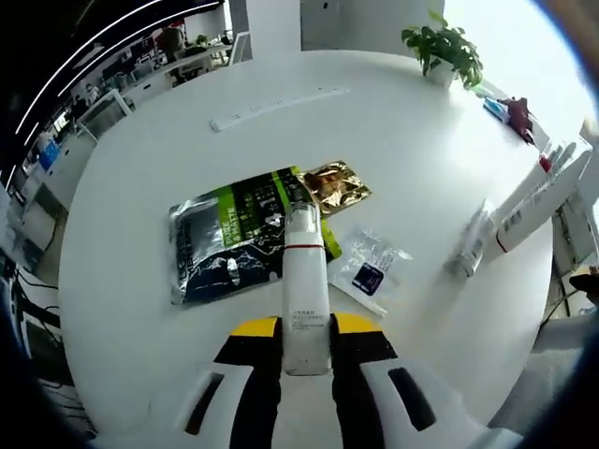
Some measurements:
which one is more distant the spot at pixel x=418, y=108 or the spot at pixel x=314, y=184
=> spot at pixel x=418, y=108
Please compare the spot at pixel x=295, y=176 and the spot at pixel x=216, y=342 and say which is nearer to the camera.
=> spot at pixel x=216, y=342
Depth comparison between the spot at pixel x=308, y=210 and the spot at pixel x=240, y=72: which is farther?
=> spot at pixel x=240, y=72
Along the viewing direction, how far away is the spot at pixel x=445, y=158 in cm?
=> 24.2
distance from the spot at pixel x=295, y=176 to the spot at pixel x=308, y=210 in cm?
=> 8.4
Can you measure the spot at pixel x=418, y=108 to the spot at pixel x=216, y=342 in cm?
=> 53.0
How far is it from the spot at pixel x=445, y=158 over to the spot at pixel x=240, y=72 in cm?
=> 65.7
